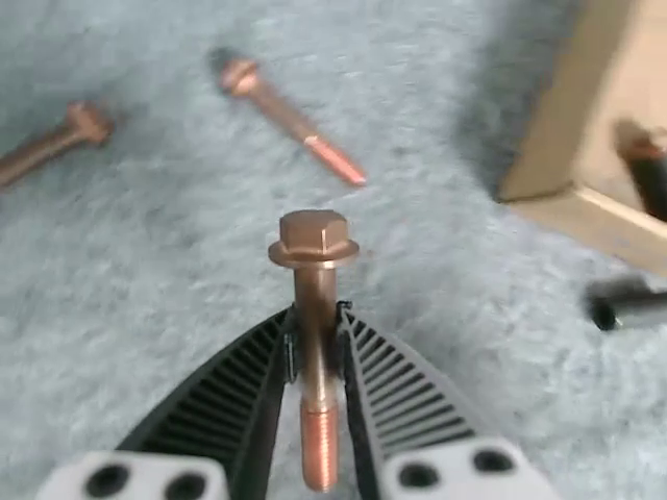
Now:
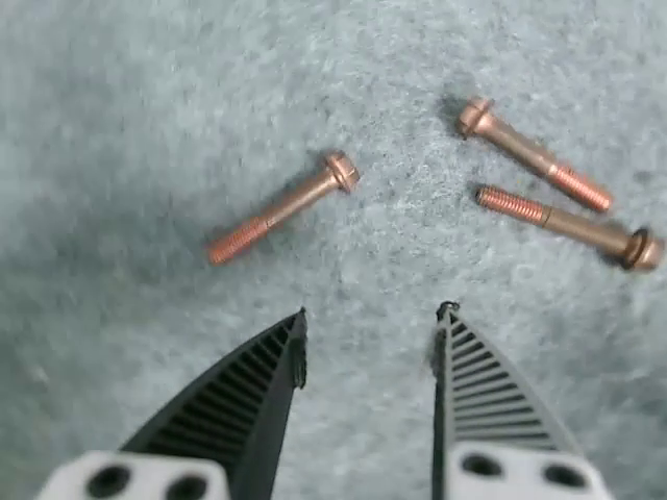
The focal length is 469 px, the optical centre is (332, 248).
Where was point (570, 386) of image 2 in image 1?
hidden
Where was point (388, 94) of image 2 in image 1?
[154, 38]
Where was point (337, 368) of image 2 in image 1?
[84, 327]
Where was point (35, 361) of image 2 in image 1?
out of view
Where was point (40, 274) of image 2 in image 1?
out of view
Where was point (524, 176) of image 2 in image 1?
[290, 143]
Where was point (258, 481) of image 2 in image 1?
on the gripper
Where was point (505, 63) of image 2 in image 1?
[282, 19]
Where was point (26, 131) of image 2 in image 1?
out of view
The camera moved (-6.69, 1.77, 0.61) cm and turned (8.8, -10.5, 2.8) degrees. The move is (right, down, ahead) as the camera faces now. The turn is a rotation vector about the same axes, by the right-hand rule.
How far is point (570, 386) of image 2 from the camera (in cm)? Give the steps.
In image 1: hidden, so can't triangulate
Depth by eye ~ 19.3 cm
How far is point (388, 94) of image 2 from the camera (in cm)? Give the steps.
In image 1: (154, 38)
Lens distortion: small
Corrected for the turn = (154, 38) rotated by (-8.8, 10.5, -2.8) degrees = (246, 134)
Shift in x = 246 - 388 = -142 px
Pixels from centre = 246 - 332 = -86 px
Depth = (focal length * move right - pixels from centre * move ahead) / shift = (469 * (-6.69) - (-86) * 0.61) / (-142) = (-3137.61 - (-52.46)) / (-142) = -3085.15 / (-142) = 21.7 cm
